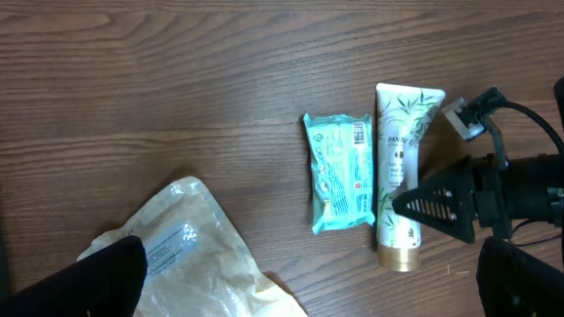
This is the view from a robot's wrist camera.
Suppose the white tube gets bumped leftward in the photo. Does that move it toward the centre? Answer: Yes.
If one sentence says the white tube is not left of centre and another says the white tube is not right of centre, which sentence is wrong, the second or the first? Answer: The second.
